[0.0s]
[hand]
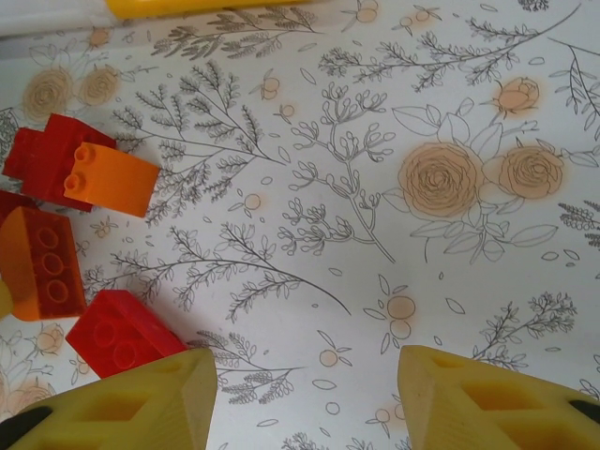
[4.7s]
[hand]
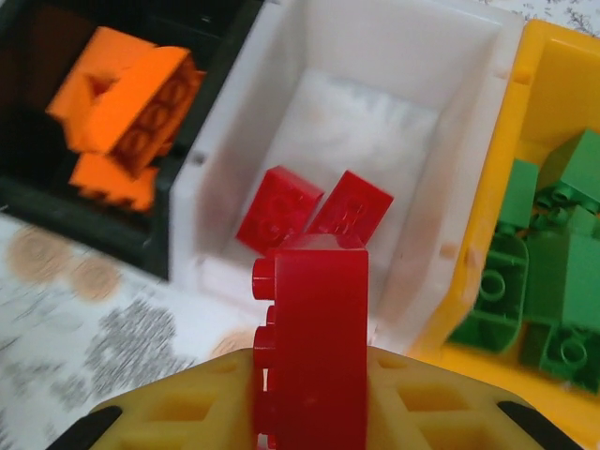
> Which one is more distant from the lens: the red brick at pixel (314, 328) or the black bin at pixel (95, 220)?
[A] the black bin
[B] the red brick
[A]
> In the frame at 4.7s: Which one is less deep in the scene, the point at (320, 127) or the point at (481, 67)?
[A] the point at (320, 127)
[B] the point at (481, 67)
[B]
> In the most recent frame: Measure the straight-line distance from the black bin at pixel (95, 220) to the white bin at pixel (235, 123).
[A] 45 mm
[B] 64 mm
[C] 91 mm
[C]
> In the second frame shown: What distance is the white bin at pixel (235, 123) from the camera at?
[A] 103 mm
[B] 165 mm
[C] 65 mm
[B]
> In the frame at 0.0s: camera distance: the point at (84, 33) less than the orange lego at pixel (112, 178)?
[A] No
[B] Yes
[A]
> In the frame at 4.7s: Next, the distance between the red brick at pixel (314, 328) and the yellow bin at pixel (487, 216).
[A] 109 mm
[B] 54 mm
[A]
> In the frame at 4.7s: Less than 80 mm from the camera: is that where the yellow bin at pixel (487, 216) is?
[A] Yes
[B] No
[B]
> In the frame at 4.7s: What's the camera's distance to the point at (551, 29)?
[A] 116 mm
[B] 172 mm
[B]
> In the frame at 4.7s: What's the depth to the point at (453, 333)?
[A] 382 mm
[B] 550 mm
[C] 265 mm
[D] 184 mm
[D]
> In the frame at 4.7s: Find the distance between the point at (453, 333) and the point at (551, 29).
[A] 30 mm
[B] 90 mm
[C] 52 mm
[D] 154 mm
[D]
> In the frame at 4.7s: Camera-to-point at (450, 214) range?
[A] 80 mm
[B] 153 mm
[B]
